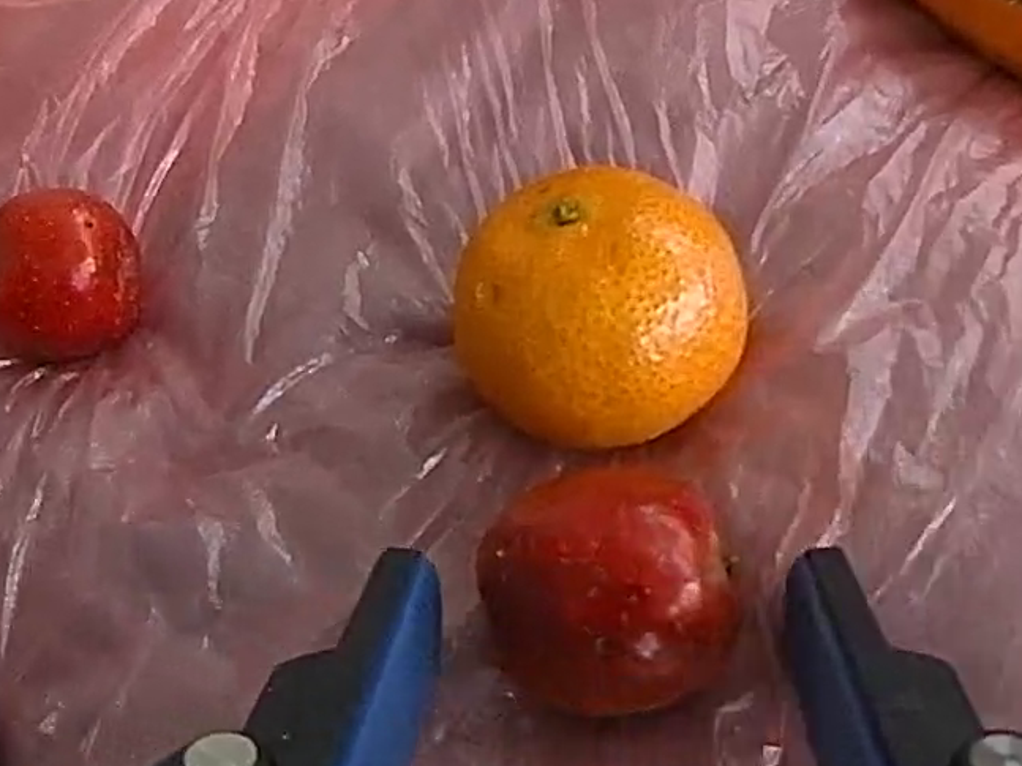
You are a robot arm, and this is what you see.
(1) Does the red apple-like fruit @ (608, 597) come in narrower than 0.06 m? Yes or no?
Solution: Yes.
(2) Horizontally, relative to the smaller red fruit @ (56, 248), is the red apple-like fruit @ (608, 597) left or right in the picture?
Solution: Right.
(3) how far and which way, in camera directions (left/right, up/down, forward/back), is the orange @ (601, 291) from the smaller red fruit @ (56, 248)?
Solution: Right by 0.098 m, down by 0.009 m, back by 0.020 m.
(4) Ignoring left and right, is the red apple-like fruit @ (608, 597) up or down from the smaller red fruit @ (56, 248) in the picture?
Solution: Down.
